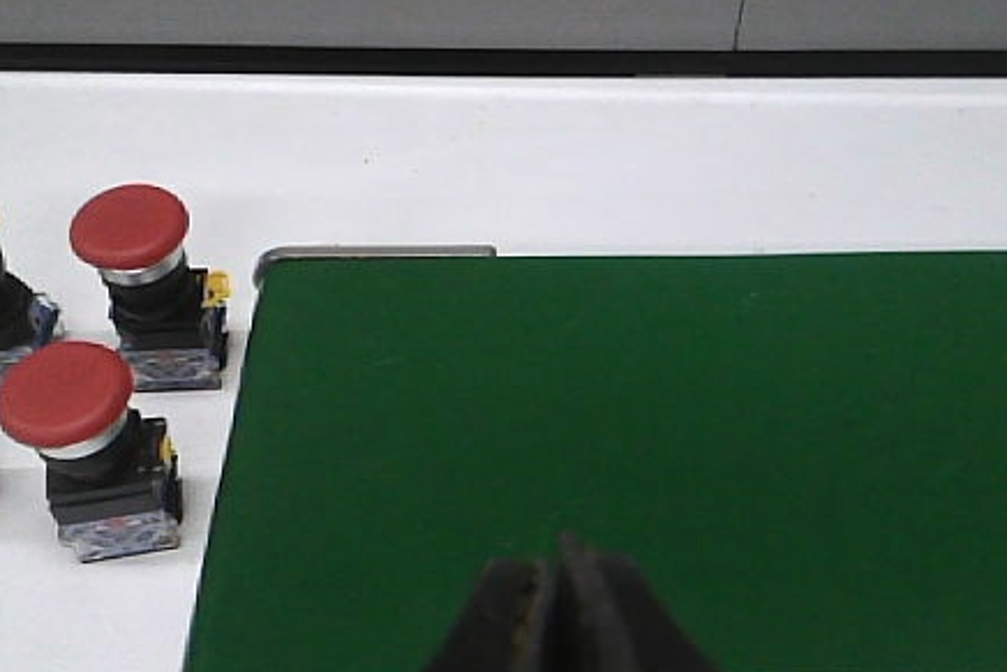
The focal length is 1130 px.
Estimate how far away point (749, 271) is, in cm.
37.1
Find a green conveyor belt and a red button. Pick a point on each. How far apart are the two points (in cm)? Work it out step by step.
Green conveyor belt: pixel (878, 467), depth: about 32.3 cm
Red button: pixel (128, 227), depth: about 37.3 cm
Gap in the image plane: about 24.3 cm
Depth gap = 37.3 - 32.3 = 5.0 cm
Total distance = sqrt(gap in the image plane^2 + depth gap^2) = sqrt(24.3^2 + 5.0^2) = 24.8 cm
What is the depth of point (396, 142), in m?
0.513
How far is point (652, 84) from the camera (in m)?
0.540
